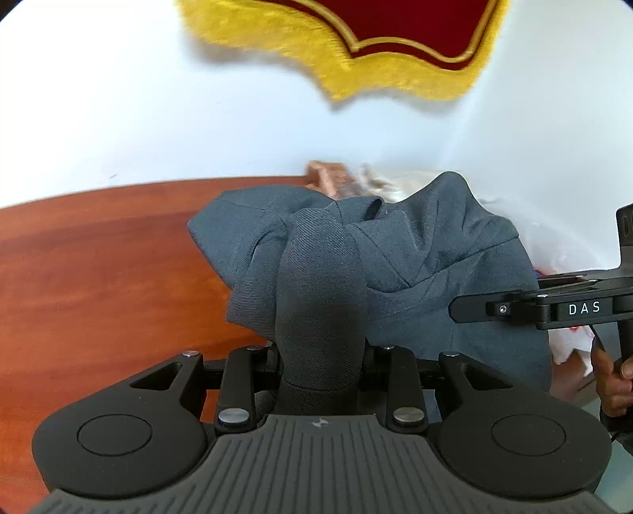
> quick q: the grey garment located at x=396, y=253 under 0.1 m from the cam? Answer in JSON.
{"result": false}
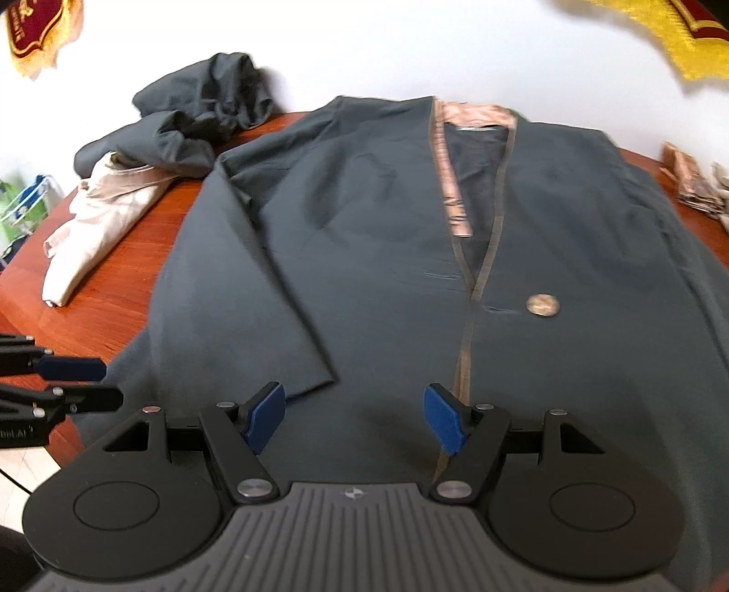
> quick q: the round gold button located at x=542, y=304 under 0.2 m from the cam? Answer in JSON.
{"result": false}
